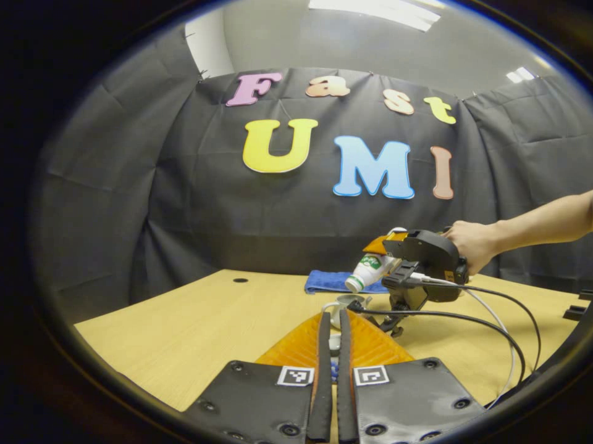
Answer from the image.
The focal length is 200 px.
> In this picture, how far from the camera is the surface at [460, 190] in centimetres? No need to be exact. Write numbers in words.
Seventy-eight centimetres.
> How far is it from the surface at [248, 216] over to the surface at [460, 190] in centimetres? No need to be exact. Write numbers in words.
One hundred ten centimetres.
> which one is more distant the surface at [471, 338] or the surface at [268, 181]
The surface at [268, 181].
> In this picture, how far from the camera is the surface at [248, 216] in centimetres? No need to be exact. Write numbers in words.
Eighty-six centimetres.
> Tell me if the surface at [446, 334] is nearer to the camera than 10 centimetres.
Nope.
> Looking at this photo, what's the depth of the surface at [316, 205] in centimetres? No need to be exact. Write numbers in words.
Eighty-four centimetres.
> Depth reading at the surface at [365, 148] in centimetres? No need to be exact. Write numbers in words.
Eighty-three centimetres.
